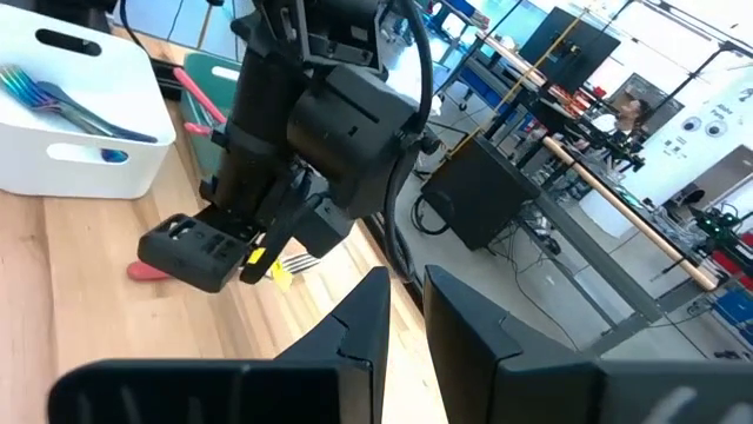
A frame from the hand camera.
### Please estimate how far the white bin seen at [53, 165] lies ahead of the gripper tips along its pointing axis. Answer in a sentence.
Only counting the approach direction, the white bin is forward of the fingertip plane by 0.215 metres.

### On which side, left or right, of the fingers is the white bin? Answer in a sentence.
From the hand's current position, the white bin is to the left.

